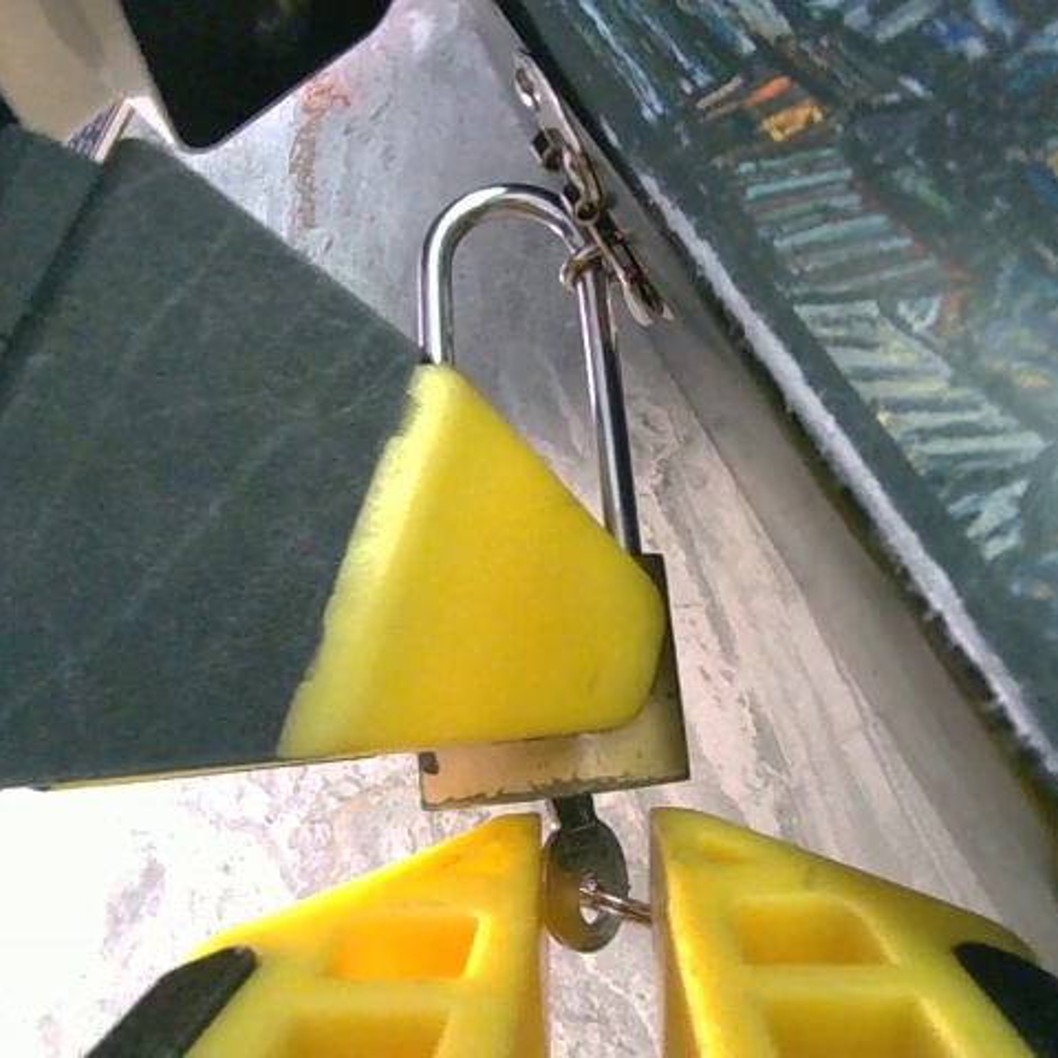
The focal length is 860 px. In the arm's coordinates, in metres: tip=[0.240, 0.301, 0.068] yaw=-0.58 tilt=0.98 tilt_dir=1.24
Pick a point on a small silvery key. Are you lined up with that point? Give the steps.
Small silvery key: at (583, 882)
Spot straight below the gripper: (614, 857)
Offset right in the picture ≈ -0.003 m
Offset up in the picture ≈ -0.002 m
Picture right, in the arm's axes = (cos(yaw), sin(yaw)) = (cos(-0.58), sin(-0.58)) = (0.836, -0.548)
Picture up, in the arm's axes = (-sin(yaw), cos(yaw)) = (0.548, 0.836)
Move = offset right × picture right + offset up × picture up = -0.003 × (0.836, -0.548) + (-0.002) × (0.548, 0.836) = (-0.004, 0.000) m
New position = tip + move = (0.240, 0.301) + (-0.004, 0.000) = (0.236, 0.301) m
Distance to move = √((-0.004)² + 0.000²) = 0.004 m
Lined up (within 0.02 m)? 0.004 < 0.02, so yes
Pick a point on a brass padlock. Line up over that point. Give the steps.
Brass padlock: at (552, 763)
Spot straight below the gripper: (614, 857)
Offset right in the picture ≈ -0.003 m
Offset up in the picture ≈ 0.009 m
Picture right, in the arm's axes = (cos(yaw), sin(yaw)) = (cos(-0.58), sin(-0.58)) = (0.836, -0.548)
Picture up, in the arm's axes = (-sin(yaw), cos(yaw)) = (0.548, 0.836)
Move = offset right × picture right + offset up × picture up = -0.003 × (0.836, -0.548) + 0.009 × (0.548, 0.836) = (0.002, 0.009) m
New position = tip + move = (0.240, 0.301) + (0.002, 0.009) = (0.242, 0.310) m
Distance to move = √(0.002² + 0.009²) = 0.009 m
Lined up already (within 0.02 m)? 0.009 < 0.02, so yes
